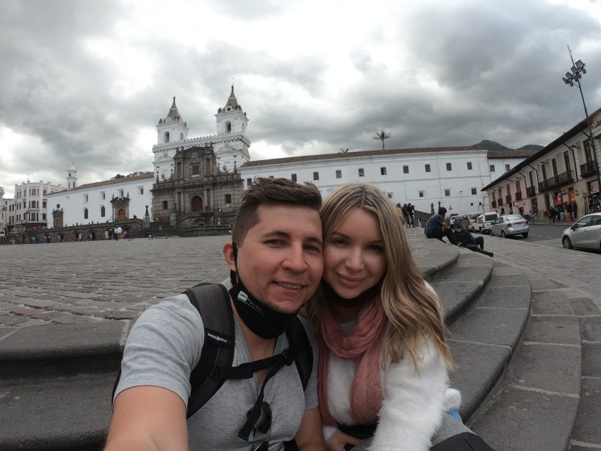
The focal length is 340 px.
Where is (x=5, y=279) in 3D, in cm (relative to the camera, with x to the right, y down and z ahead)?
(-505, 92, 610)

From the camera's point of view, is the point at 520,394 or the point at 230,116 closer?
the point at 520,394

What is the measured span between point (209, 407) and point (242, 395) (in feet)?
0.37

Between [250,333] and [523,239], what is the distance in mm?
18272

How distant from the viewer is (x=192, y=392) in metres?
1.12

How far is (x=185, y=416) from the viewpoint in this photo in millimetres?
969

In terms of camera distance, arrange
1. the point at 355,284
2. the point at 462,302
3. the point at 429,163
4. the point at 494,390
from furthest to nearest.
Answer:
the point at 429,163 → the point at 462,302 → the point at 494,390 → the point at 355,284

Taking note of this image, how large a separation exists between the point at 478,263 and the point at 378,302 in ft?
16.4

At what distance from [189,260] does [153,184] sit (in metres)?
46.7

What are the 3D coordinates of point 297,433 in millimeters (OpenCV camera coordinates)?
(-10, 855, 1411)

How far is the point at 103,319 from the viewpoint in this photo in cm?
304

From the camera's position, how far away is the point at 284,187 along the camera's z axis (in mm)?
1295

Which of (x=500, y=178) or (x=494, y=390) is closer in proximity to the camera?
(x=494, y=390)

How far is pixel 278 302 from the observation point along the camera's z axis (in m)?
1.20

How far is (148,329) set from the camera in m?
1.04

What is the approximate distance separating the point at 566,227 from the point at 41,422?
1009 inches

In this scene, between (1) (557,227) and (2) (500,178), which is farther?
(2) (500,178)

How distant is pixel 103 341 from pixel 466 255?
262 inches

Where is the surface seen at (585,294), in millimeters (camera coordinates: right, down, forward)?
(4060, 988, 4644)

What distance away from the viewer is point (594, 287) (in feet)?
16.7

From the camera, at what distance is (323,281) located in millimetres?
1541

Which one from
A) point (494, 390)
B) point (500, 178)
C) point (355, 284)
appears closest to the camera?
point (355, 284)

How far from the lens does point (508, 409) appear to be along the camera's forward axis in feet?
6.57
